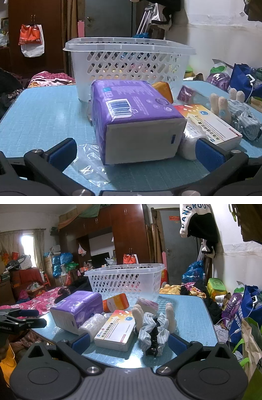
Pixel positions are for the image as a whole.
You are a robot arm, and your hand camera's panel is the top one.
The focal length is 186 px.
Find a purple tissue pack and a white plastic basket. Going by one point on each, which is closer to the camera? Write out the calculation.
Purple tissue pack: at (136, 117), depth ≈ 19.1 cm
White plastic basket: at (129, 64), depth ≈ 37.3 cm
Compare the depths: 19.1 < 37.3
Closer: purple tissue pack
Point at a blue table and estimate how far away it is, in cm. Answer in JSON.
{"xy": [44, 115], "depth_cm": 33.4}
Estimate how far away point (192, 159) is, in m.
0.239
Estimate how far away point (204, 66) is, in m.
1.279
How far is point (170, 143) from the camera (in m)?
0.221
